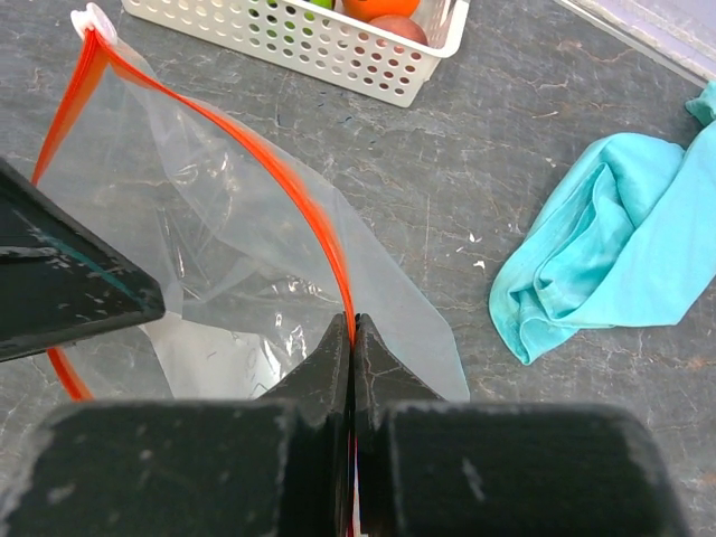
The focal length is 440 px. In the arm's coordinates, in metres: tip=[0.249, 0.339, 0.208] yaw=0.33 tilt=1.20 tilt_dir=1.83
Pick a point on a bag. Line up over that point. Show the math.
Bag: pixel (257, 251)
Spot straight below the gripper: (305, 368)
Error right in the picture ≈ -0.041 m
Error up in the picture ≈ 0.090 m
Picture right, in the arm's axes = (cos(yaw), sin(yaw)) = (cos(0.33), sin(0.33)) = (0.946, 0.324)
Picture up, in the arm's axes = (-sin(yaw), cos(yaw)) = (-0.324, 0.946)
Move = error right × picture right + error up × picture up = -0.041 × (0.946, 0.324) + 0.090 × (-0.324, 0.946) = (-0.068, 0.072) m
New position = tip + move = (0.249, 0.339) + (-0.068, 0.072) = (0.181, 0.411) m
Length of the move = √((-0.068)² + 0.072²) = 0.099 m
Lined up already (within 0.02 m)? 0.099 ≥ 0.02, so no
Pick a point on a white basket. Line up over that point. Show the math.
White basket: pixel (311, 39)
Spot straight below the gripper: (305, 368)
Error right in the picture ≈ -0.008 m
Error up in the picture ≈ 0.260 m
Picture right, in the arm's axes = (cos(yaw), sin(yaw)) = (cos(0.33), sin(0.33)) = (0.946, 0.324)
Picture up, in the arm's axes = (-sin(yaw), cos(yaw)) = (-0.324, 0.946)
Move = error right × picture right + error up × picture up = -0.008 × (0.946, 0.324) + 0.260 × (-0.324, 0.946) = (-0.092, 0.243) m
New position = tip + move = (0.249, 0.339) + (-0.092, 0.243) = (0.157, 0.582) m
Length of the move = √((-0.092)² + 0.243²) = 0.260 m
Lined up already (within 0.02 m)? 0.260 ≥ 0.02, so no
